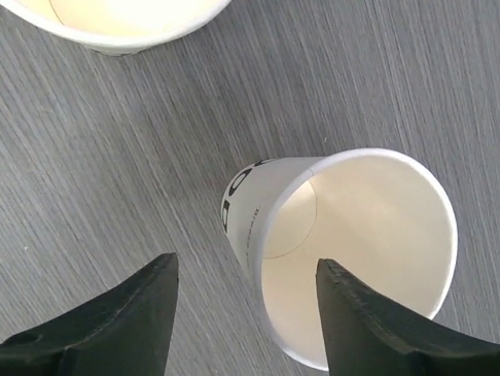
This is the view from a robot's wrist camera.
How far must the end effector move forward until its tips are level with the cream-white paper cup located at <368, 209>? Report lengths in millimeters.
53 millimeters
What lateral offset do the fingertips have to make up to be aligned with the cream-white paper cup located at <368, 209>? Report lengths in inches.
right: 2.4 inches
